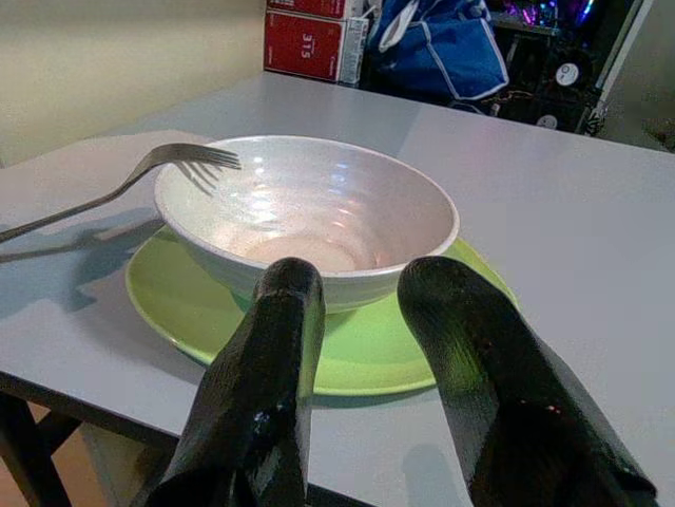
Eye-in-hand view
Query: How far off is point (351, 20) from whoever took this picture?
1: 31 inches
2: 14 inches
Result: 1
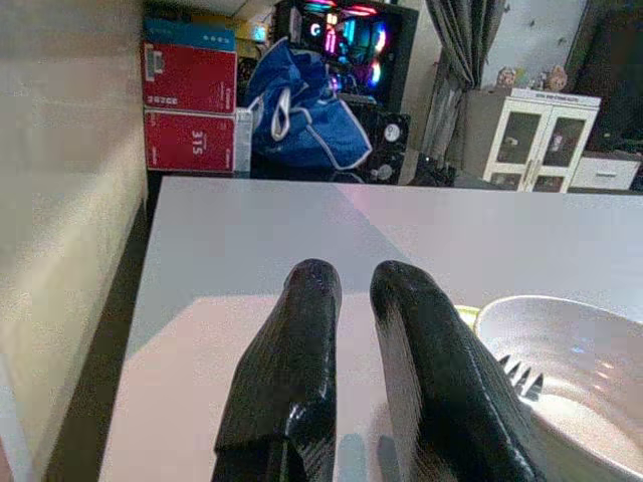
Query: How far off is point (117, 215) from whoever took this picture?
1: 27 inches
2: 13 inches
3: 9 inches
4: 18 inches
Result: 4
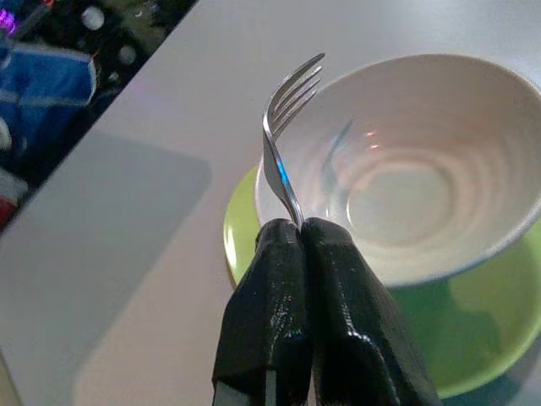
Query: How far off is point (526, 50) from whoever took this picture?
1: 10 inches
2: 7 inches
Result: 1
